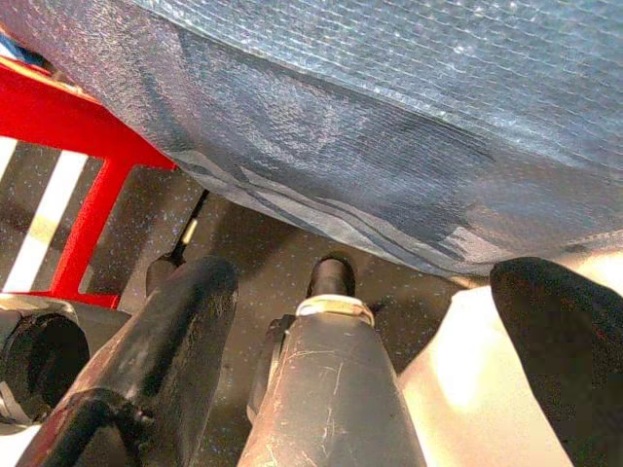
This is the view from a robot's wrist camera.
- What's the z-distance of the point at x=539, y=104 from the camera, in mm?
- It's 103 millimeters away.
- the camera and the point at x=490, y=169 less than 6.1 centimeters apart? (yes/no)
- no
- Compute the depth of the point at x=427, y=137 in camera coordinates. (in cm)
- Roughly 13.3 centimeters from the viewpoint.
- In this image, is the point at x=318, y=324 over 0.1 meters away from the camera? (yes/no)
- yes
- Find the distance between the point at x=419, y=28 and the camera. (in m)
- I'd say 0.097 meters.
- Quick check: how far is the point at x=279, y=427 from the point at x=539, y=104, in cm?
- approx 13.1 centimeters
